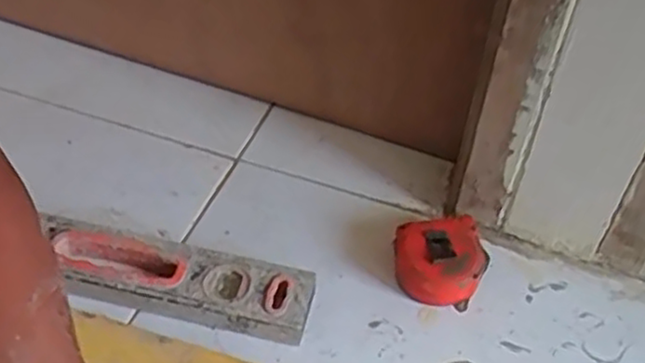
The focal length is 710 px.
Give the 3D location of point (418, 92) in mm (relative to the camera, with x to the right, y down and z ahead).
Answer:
(94, -88, 702)

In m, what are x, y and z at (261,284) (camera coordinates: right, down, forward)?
(-0.052, 0.086, 0.598)

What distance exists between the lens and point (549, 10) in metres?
0.499

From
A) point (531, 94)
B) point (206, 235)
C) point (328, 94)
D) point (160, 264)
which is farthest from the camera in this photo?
point (328, 94)

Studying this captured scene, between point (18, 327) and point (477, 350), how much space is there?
1.179 ft

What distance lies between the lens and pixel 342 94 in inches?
29.40

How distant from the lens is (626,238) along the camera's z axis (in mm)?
622

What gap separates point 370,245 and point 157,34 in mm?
333

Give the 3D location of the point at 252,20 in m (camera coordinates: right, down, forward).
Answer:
(-0.071, -0.165, 0.726)

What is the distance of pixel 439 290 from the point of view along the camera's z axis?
593 mm

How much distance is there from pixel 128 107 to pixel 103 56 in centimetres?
7.2

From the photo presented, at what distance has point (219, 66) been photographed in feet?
2.558

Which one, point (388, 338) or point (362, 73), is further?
point (362, 73)

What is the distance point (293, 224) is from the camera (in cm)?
66.6

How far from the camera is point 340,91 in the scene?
2.445ft

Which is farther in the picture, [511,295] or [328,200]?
[328,200]

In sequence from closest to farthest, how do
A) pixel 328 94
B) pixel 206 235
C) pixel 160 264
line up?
1. pixel 160 264
2. pixel 206 235
3. pixel 328 94

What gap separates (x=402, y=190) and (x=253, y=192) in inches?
5.82

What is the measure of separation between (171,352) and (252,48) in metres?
0.340

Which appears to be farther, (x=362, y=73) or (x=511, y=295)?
(x=362, y=73)

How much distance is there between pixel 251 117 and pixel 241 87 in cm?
3.9

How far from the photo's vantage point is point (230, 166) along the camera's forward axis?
2.390 ft

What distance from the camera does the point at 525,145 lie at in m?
0.587
